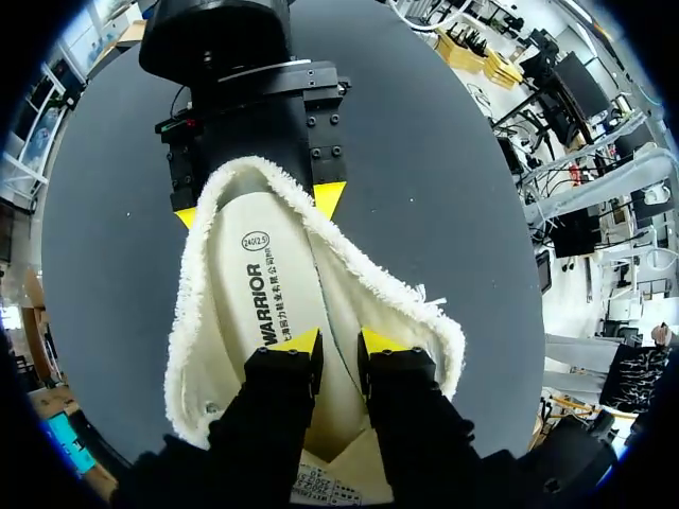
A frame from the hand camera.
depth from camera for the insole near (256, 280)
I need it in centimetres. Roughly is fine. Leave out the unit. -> 12
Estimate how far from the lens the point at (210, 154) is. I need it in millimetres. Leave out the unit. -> 153
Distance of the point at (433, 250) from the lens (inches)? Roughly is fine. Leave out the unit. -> 7
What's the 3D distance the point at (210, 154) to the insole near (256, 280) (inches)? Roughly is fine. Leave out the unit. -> 5
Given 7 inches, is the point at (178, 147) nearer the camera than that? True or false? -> True
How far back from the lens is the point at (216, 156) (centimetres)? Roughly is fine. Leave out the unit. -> 15
